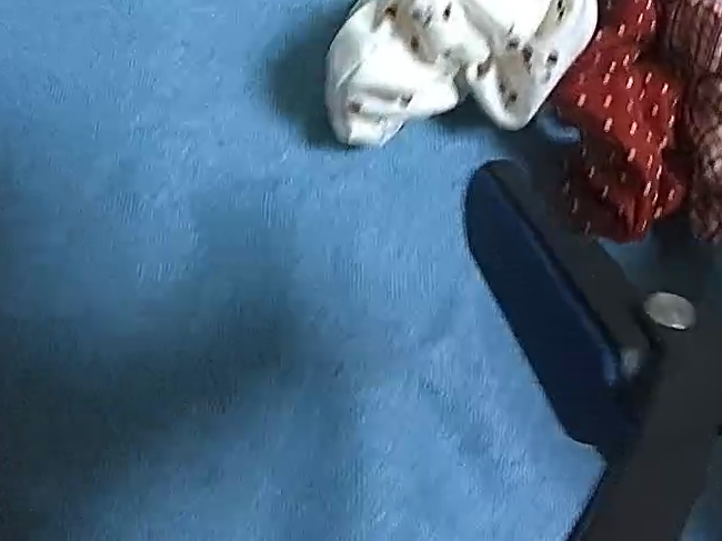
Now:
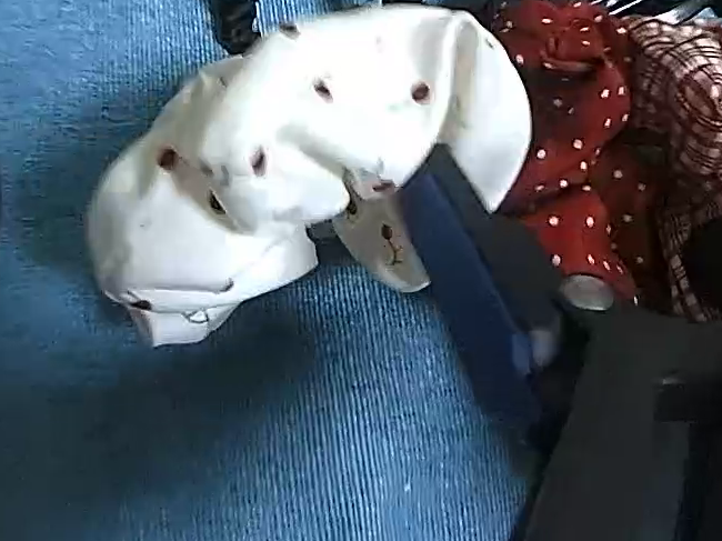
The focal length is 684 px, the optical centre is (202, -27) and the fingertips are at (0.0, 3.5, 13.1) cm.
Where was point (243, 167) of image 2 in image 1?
[437, 14]
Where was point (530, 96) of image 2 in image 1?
[598, 2]
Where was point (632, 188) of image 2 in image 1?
[663, 89]
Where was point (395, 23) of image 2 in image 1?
out of view
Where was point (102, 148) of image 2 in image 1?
[316, 24]
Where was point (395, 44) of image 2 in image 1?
out of view
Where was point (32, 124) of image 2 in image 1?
[260, 8]
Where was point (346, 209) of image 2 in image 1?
[485, 62]
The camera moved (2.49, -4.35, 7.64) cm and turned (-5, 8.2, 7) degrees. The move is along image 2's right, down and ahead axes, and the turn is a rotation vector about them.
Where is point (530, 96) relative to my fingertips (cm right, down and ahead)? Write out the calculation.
Match in image 1: (598, 2)
Lens distortion: too large to triangulate
Depth by eye ≈ 11.7 cm
Right of the camera ≈ 6.2 cm
Down from the camera ≈ 2.3 cm
From the fingertips = (right, down, depth) − fingertips = (6.2, 2.3, 11.7) − (0.0, 3.5, 13.1) = (6.2, -1.2, -1.4) cm
Between the fingers? no
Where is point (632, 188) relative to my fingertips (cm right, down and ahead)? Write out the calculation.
Match in image 1: (663, 89)
Lens distortion: too large to triangulate
Depth by eye ≈ 12.0 cm
Right of the camera ≈ 9.2 cm
Down from the camera ≈ 4.6 cm
From the fingertips = (right, down, depth) − fingertips = (9.2, 4.6, 12.0) − (0.0, 3.5, 13.1) = (9.2, 1.1, -1.1) cm
Between the fingers? no
